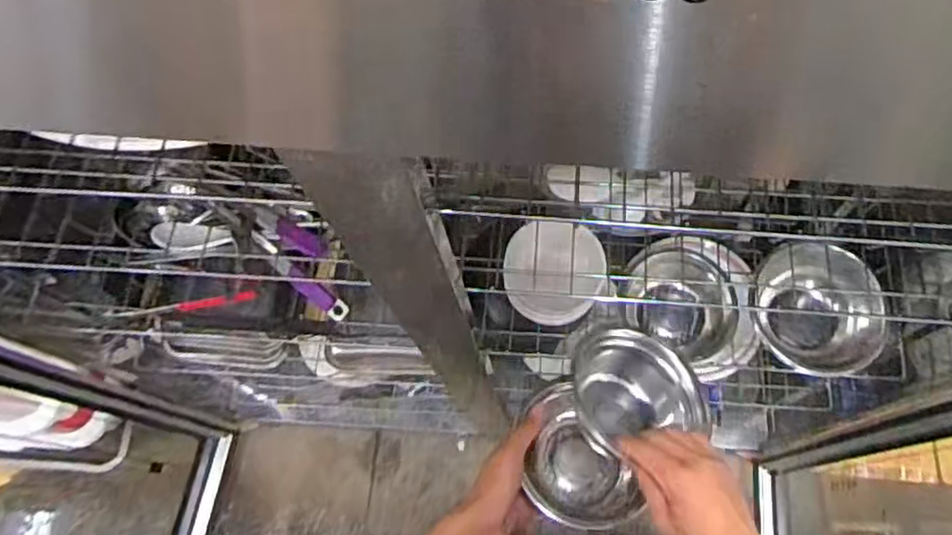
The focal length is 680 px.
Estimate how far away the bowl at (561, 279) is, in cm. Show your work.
Edge pixels: (554, 220), (554, 327)
True size ≈ 13.9 cm
Size in the image = 327 − 220 = 107 px
Depth = focal length × true size ÷ size in the image = 680 × 13.9 ÷ 107 = 88.3 cm
